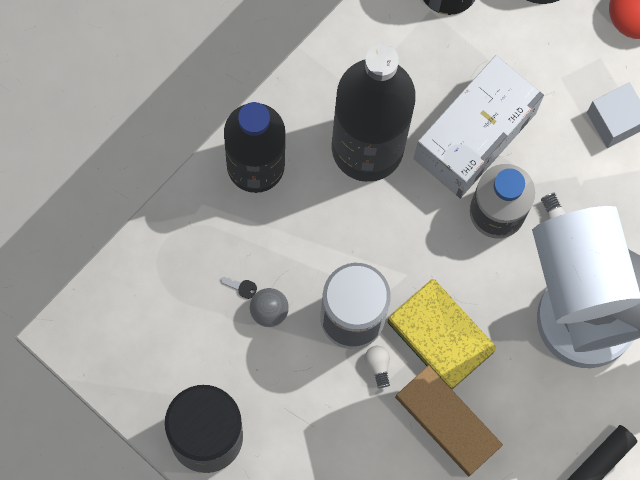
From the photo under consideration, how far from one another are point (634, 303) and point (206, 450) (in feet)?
1.461

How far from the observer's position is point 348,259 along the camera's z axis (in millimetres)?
2191

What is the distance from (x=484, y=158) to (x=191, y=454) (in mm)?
422

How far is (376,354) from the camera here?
214.4cm

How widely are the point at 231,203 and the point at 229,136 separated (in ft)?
0.457

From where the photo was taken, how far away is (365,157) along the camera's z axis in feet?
6.940

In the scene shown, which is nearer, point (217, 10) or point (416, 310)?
point (416, 310)

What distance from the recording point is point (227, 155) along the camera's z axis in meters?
2.125

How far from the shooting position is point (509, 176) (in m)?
2.091

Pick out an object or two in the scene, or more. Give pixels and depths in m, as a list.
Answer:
- can (354, 305): 2.056 m

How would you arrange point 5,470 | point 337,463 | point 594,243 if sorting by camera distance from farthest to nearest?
point 5,470, point 337,463, point 594,243

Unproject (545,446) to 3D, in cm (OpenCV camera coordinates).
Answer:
(22.8, 20.9, 215.3)

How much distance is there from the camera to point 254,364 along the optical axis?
2.165m

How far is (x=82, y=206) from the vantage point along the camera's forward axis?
2.844 m

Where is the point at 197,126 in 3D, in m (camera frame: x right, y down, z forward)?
(-0.166, -0.153, 2.871)

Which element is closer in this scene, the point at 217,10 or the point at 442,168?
the point at 442,168

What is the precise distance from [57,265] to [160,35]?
347 millimetres

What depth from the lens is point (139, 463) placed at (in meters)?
2.770
